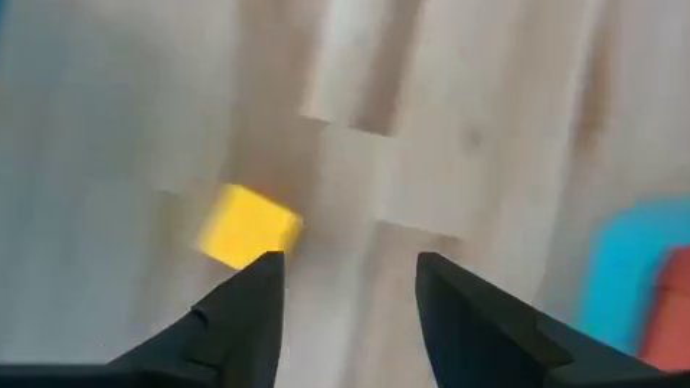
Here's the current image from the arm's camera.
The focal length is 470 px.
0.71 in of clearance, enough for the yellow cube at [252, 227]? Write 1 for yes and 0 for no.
0
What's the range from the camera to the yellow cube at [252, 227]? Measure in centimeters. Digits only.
18.7
